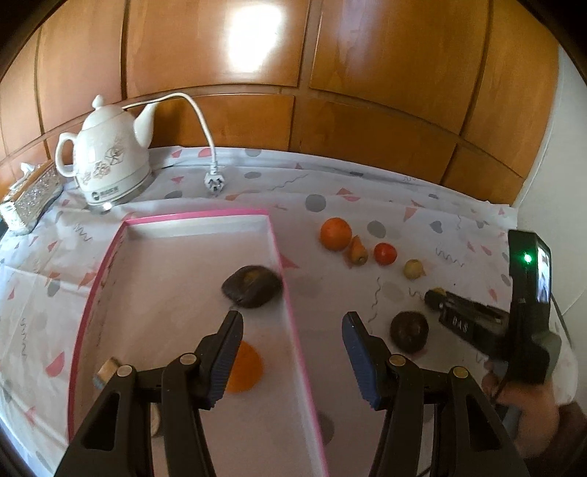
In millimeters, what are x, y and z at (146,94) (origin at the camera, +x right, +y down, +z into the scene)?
(-301, -334, 305)

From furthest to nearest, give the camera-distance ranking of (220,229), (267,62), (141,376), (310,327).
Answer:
(267,62) → (220,229) → (310,327) → (141,376)

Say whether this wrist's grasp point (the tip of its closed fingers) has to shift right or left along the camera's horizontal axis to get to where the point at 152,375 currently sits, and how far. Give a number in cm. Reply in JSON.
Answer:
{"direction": "left", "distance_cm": 5.3}

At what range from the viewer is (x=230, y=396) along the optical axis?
0.463ft

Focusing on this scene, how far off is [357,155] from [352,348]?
436 mm

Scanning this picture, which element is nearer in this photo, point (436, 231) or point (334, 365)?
point (334, 365)

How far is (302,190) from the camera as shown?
14.17 inches

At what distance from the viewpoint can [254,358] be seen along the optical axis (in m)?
0.143

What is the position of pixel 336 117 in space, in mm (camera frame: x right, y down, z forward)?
(89, -269, 376)

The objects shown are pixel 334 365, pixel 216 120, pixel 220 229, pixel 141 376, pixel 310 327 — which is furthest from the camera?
pixel 216 120

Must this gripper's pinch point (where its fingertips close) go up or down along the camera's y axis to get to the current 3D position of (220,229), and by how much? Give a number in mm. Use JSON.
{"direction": "up", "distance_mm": 66}

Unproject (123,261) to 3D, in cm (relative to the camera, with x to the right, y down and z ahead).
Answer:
(-19.8, 0.7, 21.2)

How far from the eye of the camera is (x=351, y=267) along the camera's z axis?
260 millimetres

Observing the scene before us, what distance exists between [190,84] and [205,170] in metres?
0.187

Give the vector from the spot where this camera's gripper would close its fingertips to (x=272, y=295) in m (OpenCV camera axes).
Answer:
(-0.016, -0.002, 0.054)

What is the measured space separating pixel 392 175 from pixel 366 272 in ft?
0.964

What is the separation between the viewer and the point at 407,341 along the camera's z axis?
180 mm

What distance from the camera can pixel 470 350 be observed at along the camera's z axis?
190mm

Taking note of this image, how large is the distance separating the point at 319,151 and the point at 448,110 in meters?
0.325

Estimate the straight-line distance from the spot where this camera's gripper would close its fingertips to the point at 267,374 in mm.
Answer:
67

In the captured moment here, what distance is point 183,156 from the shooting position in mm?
374

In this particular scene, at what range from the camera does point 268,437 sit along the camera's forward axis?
122 millimetres

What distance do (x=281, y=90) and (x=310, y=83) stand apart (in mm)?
54

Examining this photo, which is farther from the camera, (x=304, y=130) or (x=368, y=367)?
(x=304, y=130)

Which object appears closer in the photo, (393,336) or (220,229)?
(393,336)

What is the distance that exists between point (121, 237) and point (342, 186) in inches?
14.00

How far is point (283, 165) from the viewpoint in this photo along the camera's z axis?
0.415 m
